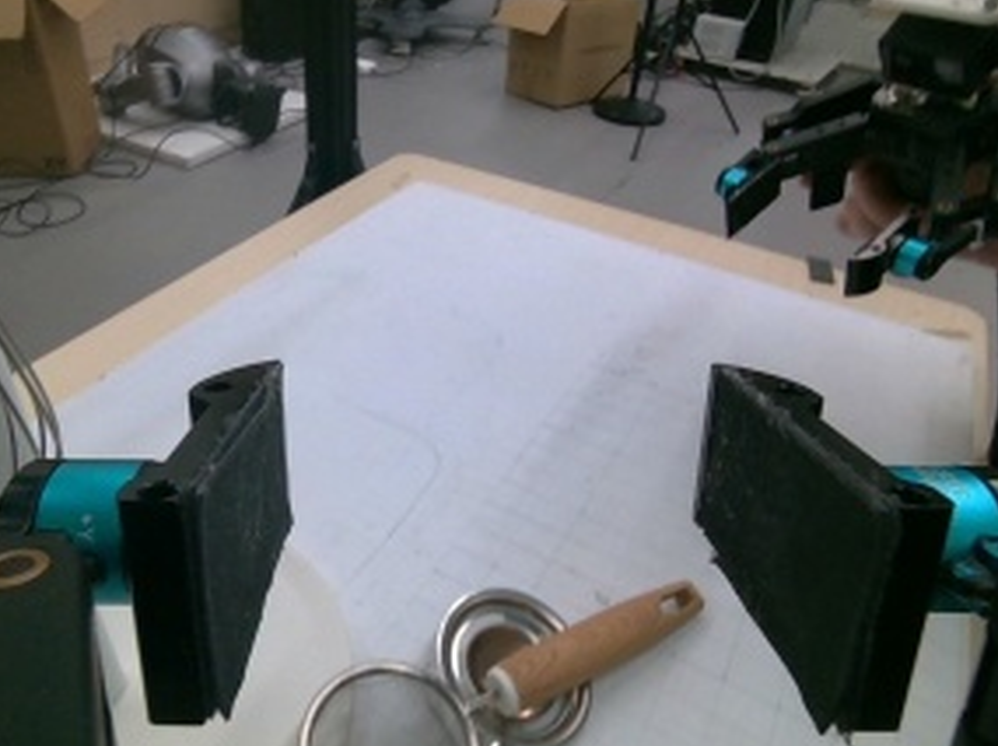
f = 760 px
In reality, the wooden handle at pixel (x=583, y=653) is 2 cm wide.
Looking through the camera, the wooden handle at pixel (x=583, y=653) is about 32 cm away.
